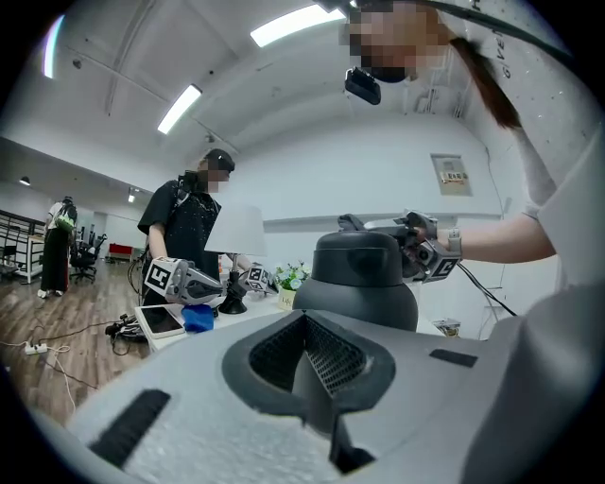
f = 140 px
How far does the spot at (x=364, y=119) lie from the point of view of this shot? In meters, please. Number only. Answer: 1.66
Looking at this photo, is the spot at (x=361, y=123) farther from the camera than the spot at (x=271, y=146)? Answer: No
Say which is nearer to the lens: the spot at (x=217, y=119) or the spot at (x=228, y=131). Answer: spot at (x=217, y=119)
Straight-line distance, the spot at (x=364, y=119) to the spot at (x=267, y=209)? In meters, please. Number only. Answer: 2.05
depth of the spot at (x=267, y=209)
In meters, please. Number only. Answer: 2.15
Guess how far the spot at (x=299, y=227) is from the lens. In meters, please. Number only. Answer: 2.02
